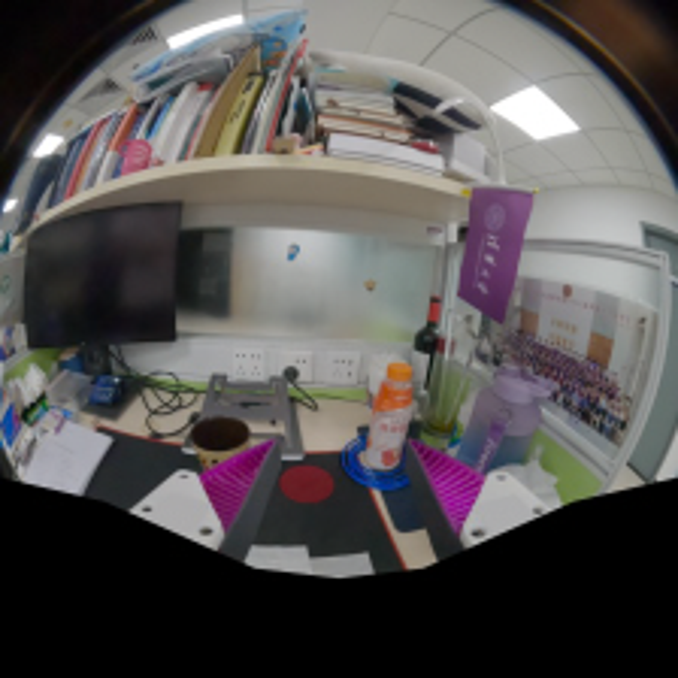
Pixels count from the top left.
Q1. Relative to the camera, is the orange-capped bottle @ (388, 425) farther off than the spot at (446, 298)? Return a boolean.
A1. False

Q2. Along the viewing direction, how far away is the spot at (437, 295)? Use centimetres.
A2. Somewhere near 65.6 cm.

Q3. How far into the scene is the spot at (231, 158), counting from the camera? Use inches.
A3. Close to 11.4 in.

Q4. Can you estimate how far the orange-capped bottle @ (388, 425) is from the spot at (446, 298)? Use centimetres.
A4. Just about 40.1 cm.

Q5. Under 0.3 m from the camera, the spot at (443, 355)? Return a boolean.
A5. False

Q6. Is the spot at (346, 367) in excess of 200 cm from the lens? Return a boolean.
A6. False

